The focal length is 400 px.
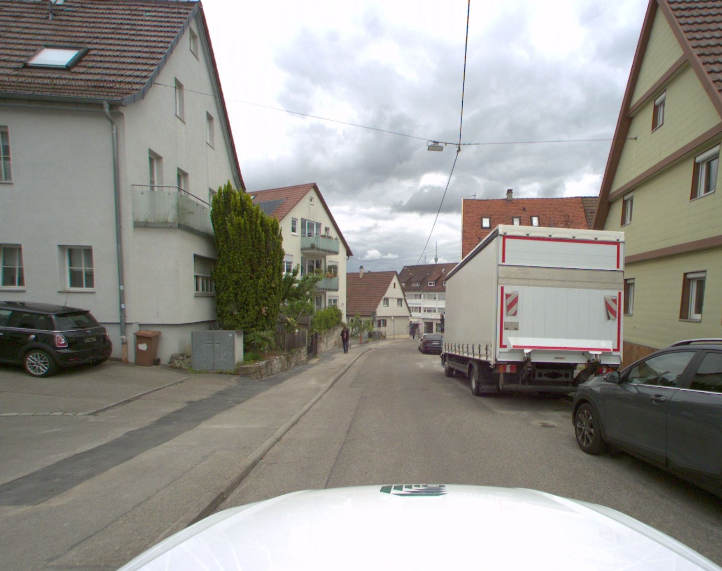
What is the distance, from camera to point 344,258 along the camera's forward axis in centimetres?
3468

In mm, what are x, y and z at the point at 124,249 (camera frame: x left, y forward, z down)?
(6030, 11334, -850)

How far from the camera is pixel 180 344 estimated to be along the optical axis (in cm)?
1175

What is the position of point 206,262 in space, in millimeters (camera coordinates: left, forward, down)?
(4961, 13919, -682)

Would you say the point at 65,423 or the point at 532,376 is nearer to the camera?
the point at 65,423

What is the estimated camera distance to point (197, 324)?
12773mm

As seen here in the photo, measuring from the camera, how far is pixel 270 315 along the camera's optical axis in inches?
526

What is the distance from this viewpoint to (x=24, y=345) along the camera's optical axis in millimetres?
9228

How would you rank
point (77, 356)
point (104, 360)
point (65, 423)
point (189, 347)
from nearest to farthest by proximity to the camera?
point (65, 423) → point (77, 356) → point (104, 360) → point (189, 347)

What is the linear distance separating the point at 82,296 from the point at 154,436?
7284mm

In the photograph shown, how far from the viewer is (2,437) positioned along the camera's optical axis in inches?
227

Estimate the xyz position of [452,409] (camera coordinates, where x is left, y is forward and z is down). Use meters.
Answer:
(-1.84, 7.64, 2.45)

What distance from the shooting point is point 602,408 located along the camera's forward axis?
440 centimetres

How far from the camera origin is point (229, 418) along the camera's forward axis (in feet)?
22.5

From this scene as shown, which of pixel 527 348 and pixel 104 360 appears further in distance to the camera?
pixel 104 360

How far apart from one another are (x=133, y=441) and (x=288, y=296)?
1089 centimetres

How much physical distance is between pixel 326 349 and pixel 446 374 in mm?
12878

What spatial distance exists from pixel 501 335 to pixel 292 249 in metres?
23.5

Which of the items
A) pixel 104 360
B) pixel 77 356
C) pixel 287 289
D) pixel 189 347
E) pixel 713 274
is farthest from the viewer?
pixel 287 289

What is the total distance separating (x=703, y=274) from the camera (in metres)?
8.52

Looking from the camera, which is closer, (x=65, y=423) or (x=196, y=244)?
(x=65, y=423)

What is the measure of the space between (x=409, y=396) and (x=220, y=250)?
7.69 metres

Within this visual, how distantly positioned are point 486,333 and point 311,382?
5.78 metres
